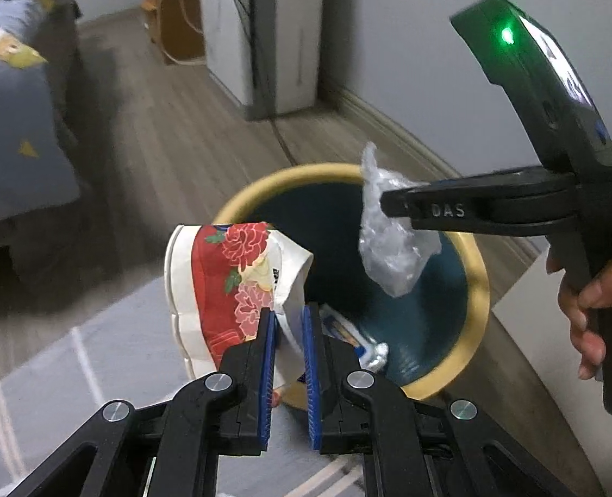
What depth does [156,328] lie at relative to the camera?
266 mm

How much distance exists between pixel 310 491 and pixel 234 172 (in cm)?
68.1

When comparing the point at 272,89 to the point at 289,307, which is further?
the point at 272,89

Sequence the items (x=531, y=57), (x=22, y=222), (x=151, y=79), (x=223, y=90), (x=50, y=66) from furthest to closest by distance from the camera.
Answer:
(x=151, y=79) > (x=223, y=90) > (x=50, y=66) > (x=22, y=222) > (x=531, y=57)

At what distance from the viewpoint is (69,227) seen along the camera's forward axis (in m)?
0.570

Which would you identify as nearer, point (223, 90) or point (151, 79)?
point (223, 90)

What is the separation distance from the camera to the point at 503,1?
0.088m

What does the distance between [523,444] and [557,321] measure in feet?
0.685

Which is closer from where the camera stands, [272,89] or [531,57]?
[531,57]

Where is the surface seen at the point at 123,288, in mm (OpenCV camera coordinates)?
(-332, 77, 544)

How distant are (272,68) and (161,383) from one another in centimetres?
81.0

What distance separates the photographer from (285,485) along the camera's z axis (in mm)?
197

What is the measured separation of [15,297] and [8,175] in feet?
0.976

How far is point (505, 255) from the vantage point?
2.030 feet

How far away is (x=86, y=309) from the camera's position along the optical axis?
1.667ft

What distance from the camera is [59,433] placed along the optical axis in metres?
0.195

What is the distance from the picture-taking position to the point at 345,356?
0.096 m

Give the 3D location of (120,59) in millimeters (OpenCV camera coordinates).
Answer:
(-918, -936, 1277)

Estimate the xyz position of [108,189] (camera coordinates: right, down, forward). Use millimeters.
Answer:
(-475, -138, 699)

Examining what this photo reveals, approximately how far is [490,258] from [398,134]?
375 mm

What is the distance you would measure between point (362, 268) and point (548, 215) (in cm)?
36.1

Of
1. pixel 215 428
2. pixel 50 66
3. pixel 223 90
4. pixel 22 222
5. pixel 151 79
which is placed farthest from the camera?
pixel 151 79

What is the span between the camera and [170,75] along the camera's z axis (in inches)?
43.68
